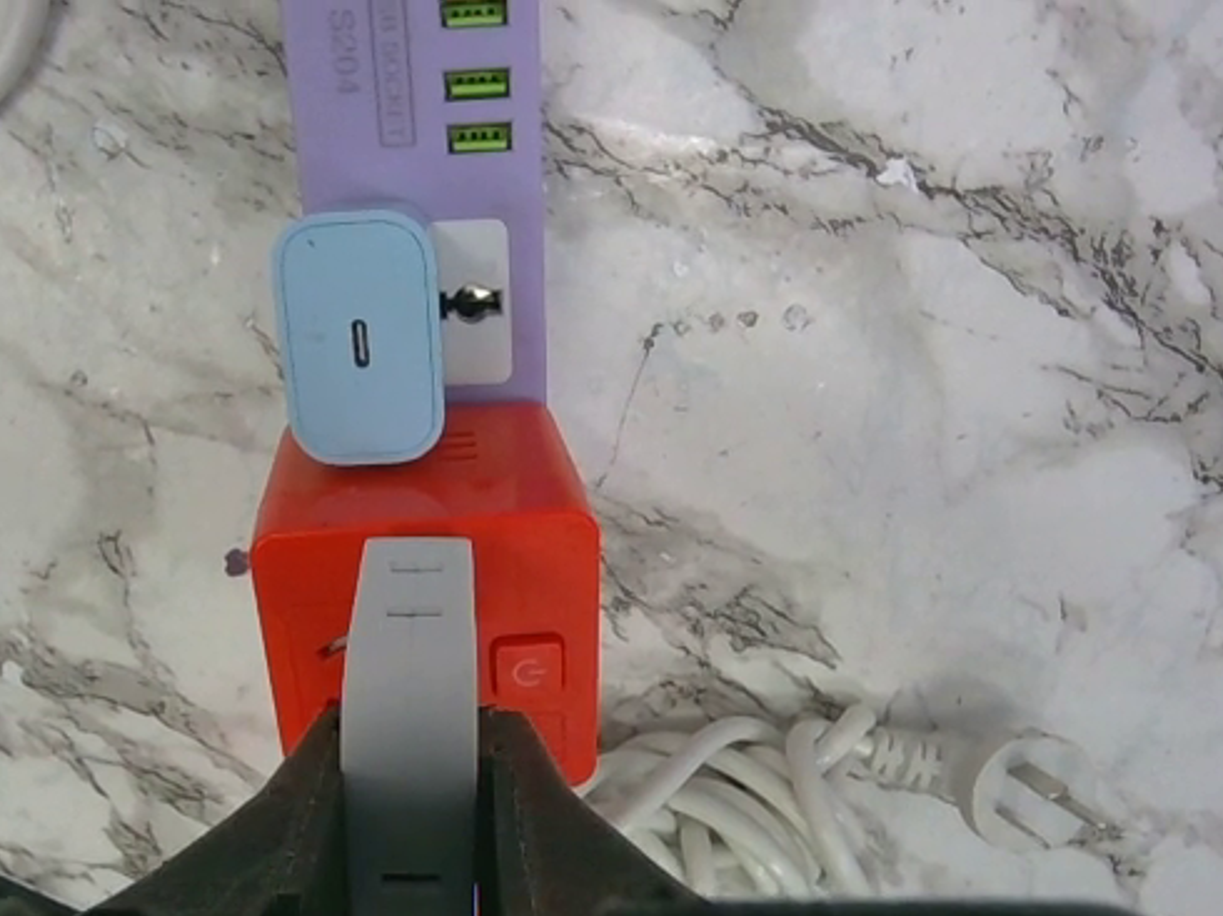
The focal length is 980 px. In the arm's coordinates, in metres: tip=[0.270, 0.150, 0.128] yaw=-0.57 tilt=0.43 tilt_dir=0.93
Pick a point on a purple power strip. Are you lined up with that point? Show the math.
Purple power strip: pixel (370, 58)
Where the gripper would land: (436, 731)
Gap right in the picture ≈ -0.011 m
Gap up in the picture ≈ 0.096 m
Picture right, in the arm's axes = (cos(yaw), sin(yaw)) = (cos(-0.57), sin(-0.57)) = (0.842, -0.540)
Picture up, in the arm's axes = (-sin(yaw), cos(yaw)) = (0.540, 0.842)
Move = gap right · picture right + gap up · picture up = -0.011 · (0.842, -0.540) + 0.096 · (0.540, 0.842) = (0.043, 0.087) m
New position = tip + move = (0.270, 0.150) + (0.043, 0.087) = (0.313, 0.237) m
Length of the move = √(0.043² + 0.087²) = 0.097 m
Lined up (within 0.02 m)? 0.097 ≥ 0.02, so no
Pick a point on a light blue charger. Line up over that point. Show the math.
Light blue charger: pixel (353, 273)
Where the gripper would land: (436, 731)
Gap right in the picture ≈ -0.012 m
Gap up in the picture ≈ 0.062 m
Picture right, in the arm's axes = (cos(yaw), sin(yaw)) = (cos(-0.57), sin(-0.57)) = (0.842, -0.540)
Picture up, in the arm's axes = (-sin(yaw), cos(yaw)) = (0.540, 0.842)
Move = gap right · picture right + gap up · picture up = -0.012 · (0.842, -0.540) + 0.062 · (0.540, 0.842) = (0.023, 0.059) m
New position = tip + move = (0.270, 0.150) + (0.023, 0.059) = (0.293, 0.209) m
Length of the move = √(0.023² + 0.059²) = 0.063 m
Lined up to begin with (within 0.02 m)? 0.063 ≥ 0.02, so no
